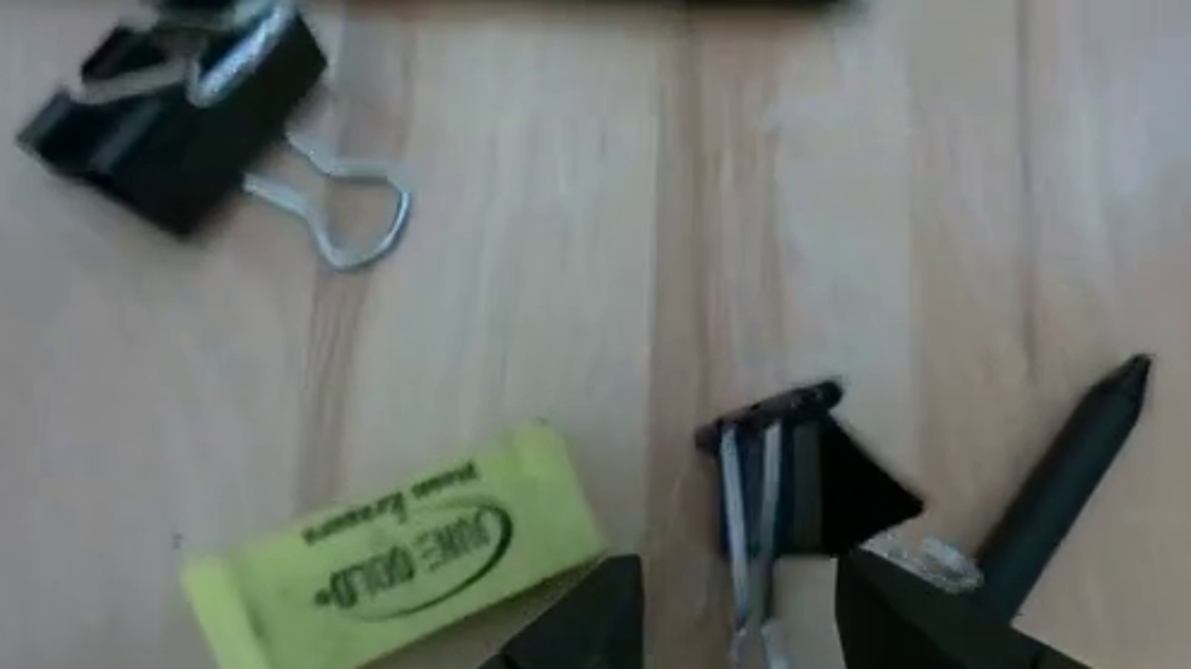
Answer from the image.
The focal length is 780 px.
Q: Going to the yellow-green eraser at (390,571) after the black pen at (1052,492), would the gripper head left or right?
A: left
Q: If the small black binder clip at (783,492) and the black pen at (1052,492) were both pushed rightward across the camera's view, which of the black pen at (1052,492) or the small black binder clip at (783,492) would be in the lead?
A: the black pen
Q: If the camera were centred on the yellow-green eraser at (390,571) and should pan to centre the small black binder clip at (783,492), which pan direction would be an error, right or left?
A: left
